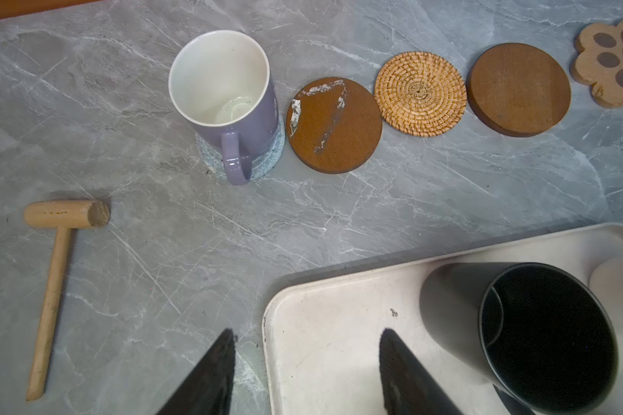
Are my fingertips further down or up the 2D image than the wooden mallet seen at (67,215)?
down
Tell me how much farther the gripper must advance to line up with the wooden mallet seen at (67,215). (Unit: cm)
about 16.5 centimeters
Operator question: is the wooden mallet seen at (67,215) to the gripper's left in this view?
yes
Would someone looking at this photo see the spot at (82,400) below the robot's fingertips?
yes
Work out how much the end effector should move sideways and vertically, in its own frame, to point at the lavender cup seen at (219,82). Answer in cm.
9.4 centimeters to the left, 6.9 centimeters up
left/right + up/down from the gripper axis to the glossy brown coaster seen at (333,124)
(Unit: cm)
2.7 centimeters to the right, 2.7 centimeters up
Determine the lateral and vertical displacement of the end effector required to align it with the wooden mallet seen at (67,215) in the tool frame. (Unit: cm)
24.9 centimeters to the left, 4.5 centimeters down
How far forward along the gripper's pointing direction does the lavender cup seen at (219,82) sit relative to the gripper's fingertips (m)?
about 0.228 meters
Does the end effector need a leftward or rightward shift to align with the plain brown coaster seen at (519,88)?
right
